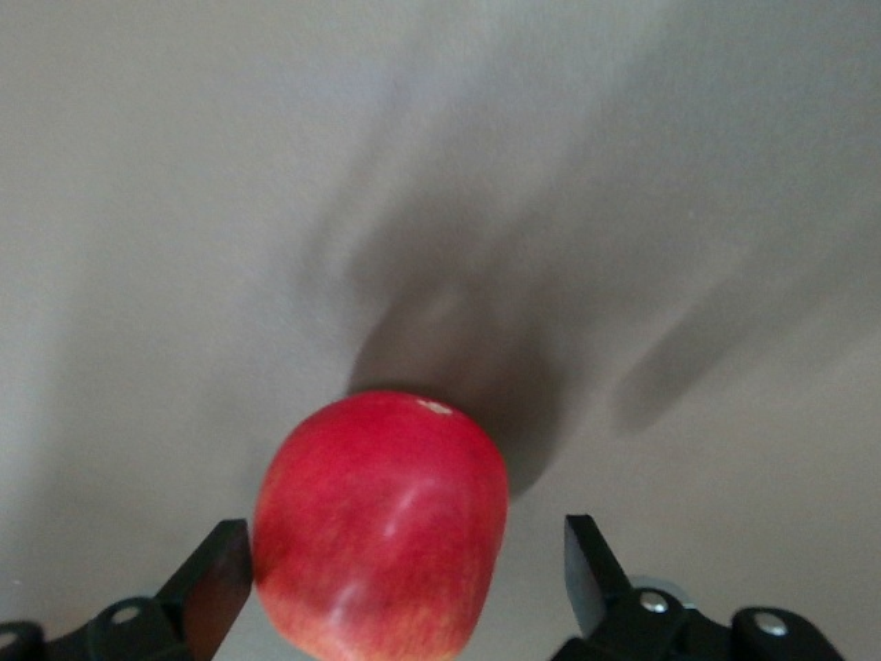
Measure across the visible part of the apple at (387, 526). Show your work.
Real size ≈ 6.8 cm
Edges: (253, 526), (504, 526)
Size in pixels = 504 - 253 = 251 px
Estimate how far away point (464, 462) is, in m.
0.140
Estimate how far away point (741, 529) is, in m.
0.183
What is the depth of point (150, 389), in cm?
19.4
